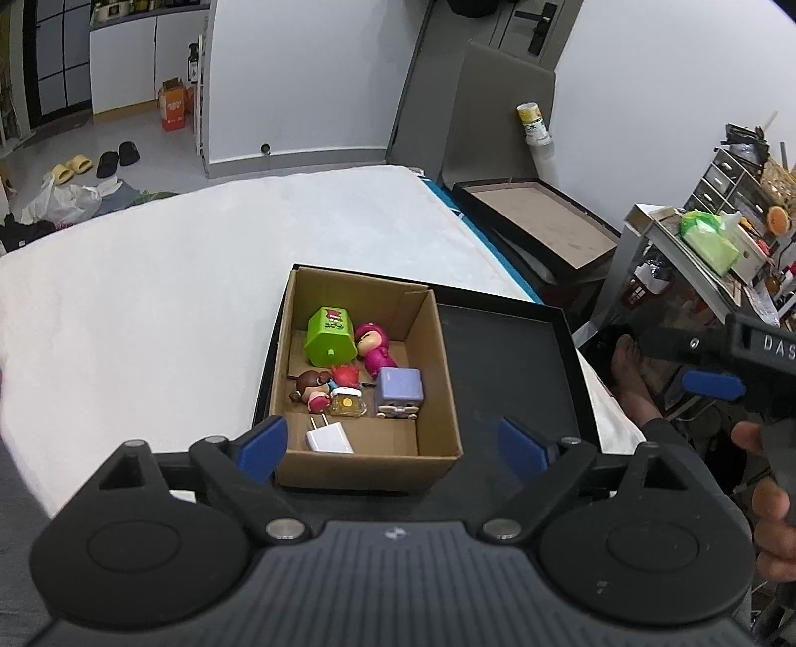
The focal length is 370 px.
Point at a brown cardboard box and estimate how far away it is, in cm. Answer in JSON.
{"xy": [404, 304], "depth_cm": 41.9}
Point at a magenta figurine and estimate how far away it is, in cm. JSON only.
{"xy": [371, 338], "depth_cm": 41.0}
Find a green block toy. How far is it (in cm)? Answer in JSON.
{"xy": [330, 331], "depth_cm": 37.9}
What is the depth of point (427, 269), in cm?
57.8
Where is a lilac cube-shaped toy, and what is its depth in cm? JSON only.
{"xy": [399, 387], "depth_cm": 36.8}
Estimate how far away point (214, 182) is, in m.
1.37
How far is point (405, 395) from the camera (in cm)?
36.4
